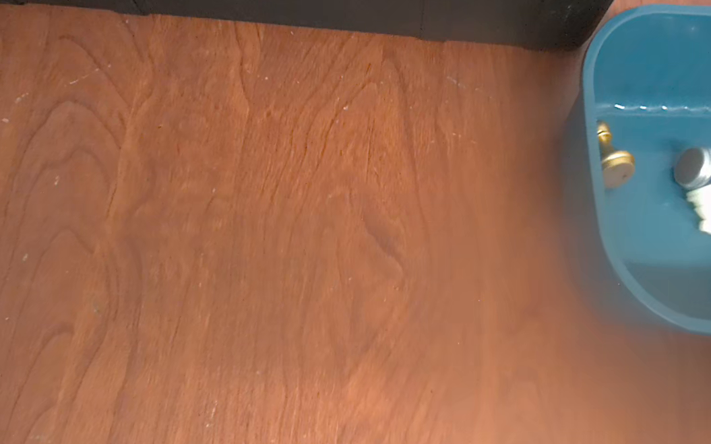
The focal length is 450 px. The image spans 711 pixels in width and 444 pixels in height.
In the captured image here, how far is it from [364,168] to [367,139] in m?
0.018

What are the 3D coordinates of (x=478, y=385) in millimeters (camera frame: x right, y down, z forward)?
(68, 84, 234)

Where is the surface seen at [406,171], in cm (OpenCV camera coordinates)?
(3.3, -2.8, 27.9)

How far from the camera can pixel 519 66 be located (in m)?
0.297

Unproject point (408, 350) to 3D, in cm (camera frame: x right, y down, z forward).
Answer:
(3.0, 6.7, 24.4)

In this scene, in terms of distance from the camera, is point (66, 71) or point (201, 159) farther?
point (66, 71)

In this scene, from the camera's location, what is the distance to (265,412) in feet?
0.787

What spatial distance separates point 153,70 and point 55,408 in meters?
0.186

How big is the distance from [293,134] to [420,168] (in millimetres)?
78

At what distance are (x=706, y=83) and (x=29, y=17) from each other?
419 mm

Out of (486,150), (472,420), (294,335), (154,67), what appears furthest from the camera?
(154,67)

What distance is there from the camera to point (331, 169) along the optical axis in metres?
0.283

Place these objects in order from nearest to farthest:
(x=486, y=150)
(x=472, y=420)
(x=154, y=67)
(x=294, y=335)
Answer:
1. (x=472, y=420)
2. (x=294, y=335)
3. (x=486, y=150)
4. (x=154, y=67)

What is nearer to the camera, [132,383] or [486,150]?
[132,383]

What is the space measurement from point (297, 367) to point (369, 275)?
0.198 ft

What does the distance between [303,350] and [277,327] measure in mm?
19

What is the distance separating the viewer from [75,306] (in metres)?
0.269

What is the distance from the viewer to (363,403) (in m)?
0.236

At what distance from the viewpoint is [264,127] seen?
0.295 metres

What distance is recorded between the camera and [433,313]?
0.817 ft

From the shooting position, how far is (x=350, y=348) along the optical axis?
0.247 meters

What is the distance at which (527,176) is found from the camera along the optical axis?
271mm
